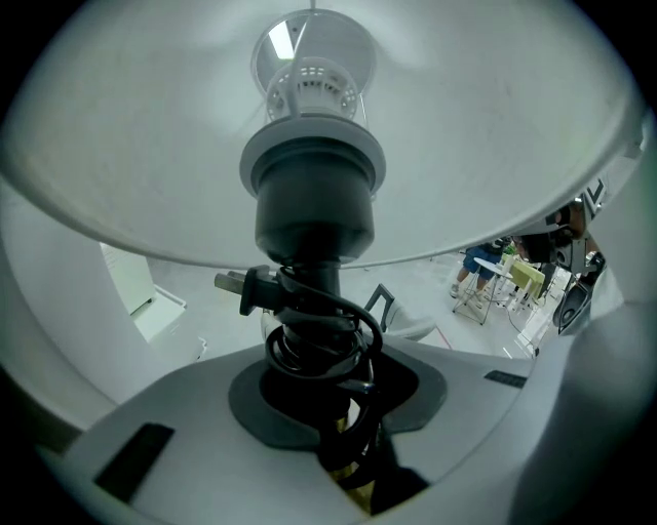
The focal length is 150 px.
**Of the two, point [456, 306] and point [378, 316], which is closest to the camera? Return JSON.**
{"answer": "point [378, 316]"}

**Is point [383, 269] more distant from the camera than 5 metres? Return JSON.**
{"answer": false}

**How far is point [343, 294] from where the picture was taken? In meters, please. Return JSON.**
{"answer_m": 1.67}

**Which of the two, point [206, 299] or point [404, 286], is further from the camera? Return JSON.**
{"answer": "point [404, 286]"}

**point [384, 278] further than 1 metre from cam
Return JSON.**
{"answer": true}

